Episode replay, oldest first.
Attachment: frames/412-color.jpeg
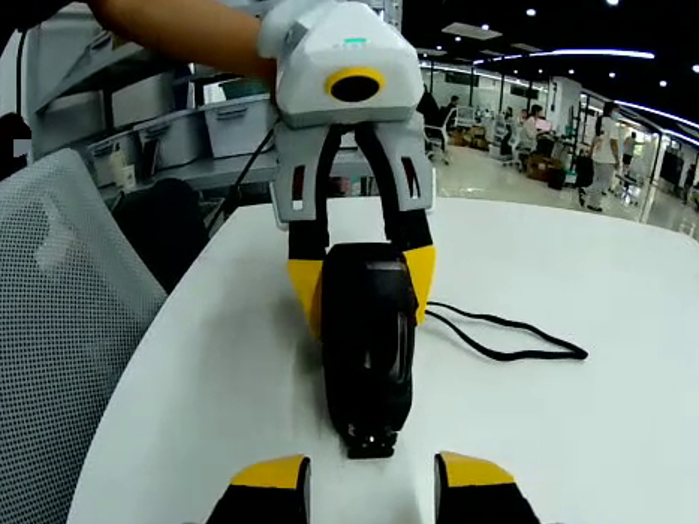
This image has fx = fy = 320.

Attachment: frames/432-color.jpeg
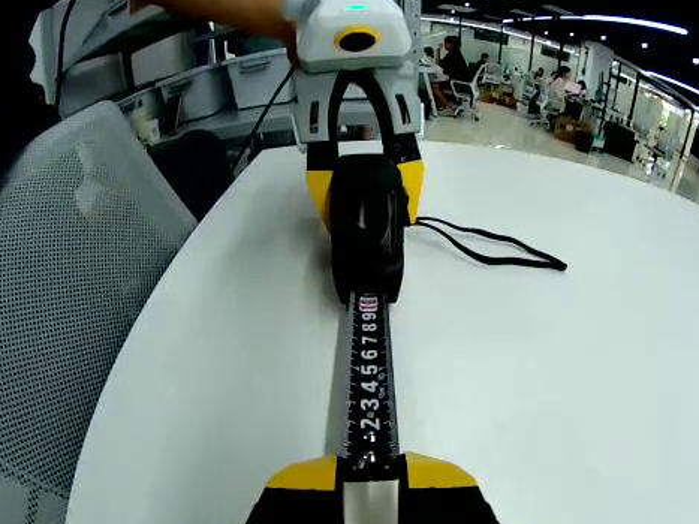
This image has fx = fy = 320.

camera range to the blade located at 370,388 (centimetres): 13
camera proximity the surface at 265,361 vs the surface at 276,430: surface at 276,430
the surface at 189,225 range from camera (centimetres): 34
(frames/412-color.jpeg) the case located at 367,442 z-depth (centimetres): 14
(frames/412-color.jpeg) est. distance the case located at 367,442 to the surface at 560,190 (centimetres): 486
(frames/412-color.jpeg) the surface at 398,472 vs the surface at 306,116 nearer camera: surface at 398,472
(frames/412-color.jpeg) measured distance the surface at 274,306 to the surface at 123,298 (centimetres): 16
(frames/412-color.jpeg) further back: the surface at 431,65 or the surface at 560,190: surface at 431,65
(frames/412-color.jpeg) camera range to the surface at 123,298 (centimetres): 25
